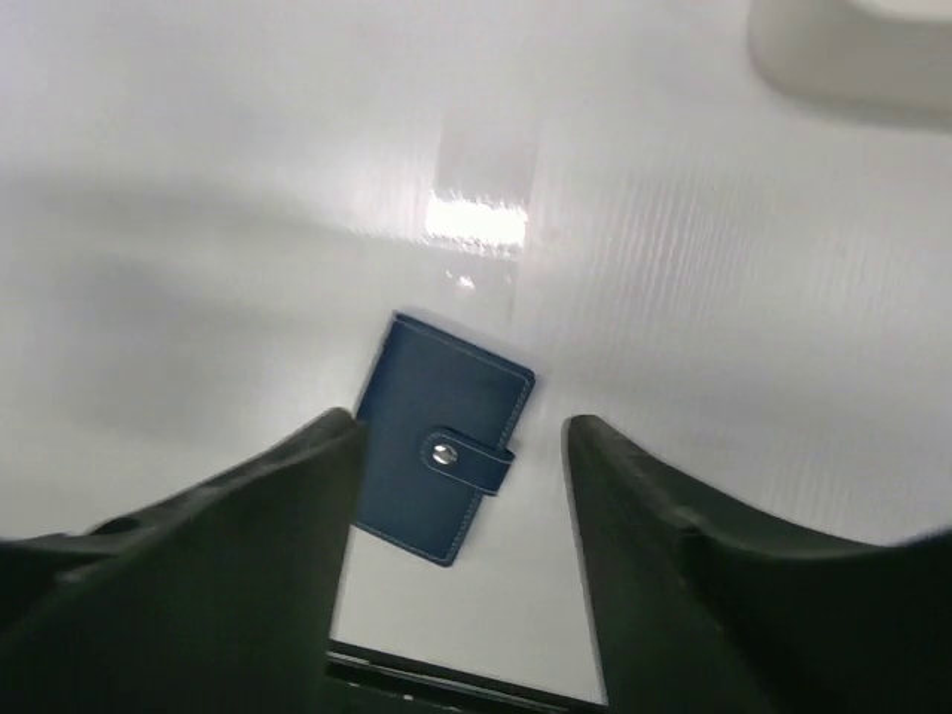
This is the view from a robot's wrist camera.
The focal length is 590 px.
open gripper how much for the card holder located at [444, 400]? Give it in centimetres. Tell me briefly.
The span of the card holder located at [444, 400] from edge to edge is 7.6 cm.
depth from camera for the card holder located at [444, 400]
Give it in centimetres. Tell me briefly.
The card holder located at [444, 400] sits 26.9 cm from the camera.
